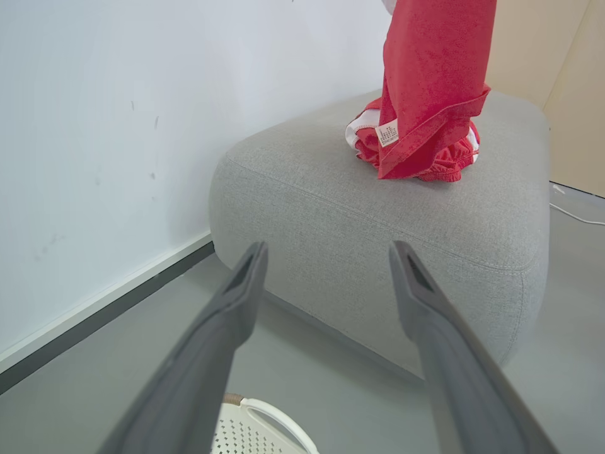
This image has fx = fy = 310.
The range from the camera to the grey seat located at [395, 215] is 0.399 m.
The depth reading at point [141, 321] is 0.608 m.
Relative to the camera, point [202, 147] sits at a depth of 0.644 m.
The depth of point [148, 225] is 0.609 m.
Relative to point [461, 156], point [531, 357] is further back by 0.128 m.
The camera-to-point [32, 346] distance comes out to 0.494 m.
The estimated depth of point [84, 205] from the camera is 0.501 m.
